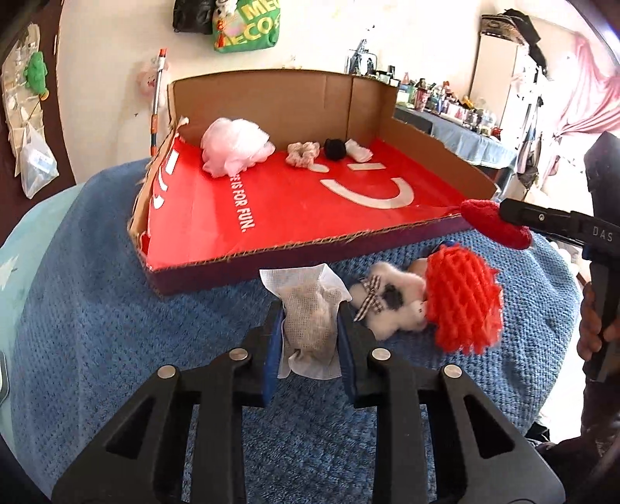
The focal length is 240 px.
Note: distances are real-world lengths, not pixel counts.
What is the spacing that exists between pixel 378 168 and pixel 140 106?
1291mm

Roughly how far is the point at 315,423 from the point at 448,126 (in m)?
1.263

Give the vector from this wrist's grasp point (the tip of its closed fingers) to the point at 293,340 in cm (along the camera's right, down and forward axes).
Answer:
(-0.6, 1.1, -2.0)

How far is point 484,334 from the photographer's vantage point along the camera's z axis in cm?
10.4

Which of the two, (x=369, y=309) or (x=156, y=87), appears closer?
(x=369, y=309)

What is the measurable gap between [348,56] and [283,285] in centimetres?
155.2

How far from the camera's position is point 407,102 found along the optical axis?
124.9cm

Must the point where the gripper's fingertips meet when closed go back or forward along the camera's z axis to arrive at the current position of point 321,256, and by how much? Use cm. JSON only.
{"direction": "forward", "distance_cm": 4.5}

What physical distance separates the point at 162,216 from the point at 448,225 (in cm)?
26.9

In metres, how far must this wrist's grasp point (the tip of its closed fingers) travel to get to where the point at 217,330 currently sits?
0.064

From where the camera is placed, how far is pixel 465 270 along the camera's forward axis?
129 mm

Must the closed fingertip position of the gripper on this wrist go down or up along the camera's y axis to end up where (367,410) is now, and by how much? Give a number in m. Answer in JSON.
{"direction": "down", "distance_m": 0.060}

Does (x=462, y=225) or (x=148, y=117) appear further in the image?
(x=148, y=117)

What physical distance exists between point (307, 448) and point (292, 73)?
41.7cm

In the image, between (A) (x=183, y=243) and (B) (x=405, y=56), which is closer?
(A) (x=183, y=243)

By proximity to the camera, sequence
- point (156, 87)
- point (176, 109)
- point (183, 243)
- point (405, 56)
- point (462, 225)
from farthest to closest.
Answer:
1. point (405, 56)
2. point (156, 87)
3. point (176, 109)
4. point (462, 225)
5. point (183, 243)

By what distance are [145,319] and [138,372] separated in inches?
1.63

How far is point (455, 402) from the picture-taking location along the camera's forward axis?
0.050m

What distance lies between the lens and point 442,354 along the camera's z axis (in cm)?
14.1

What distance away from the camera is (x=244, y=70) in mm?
264

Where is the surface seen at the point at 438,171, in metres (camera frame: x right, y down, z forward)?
(0.192, -0.111, 0.300)

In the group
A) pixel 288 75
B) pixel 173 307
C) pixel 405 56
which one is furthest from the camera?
pixel 405 56

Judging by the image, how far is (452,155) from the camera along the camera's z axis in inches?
10.52

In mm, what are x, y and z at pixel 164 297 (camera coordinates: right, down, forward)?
(-107, 37, 153)

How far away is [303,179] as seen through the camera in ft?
0.978

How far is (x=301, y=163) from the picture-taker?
0.317 metres

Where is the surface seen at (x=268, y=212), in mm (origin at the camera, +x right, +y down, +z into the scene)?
(-40, -35, 238)
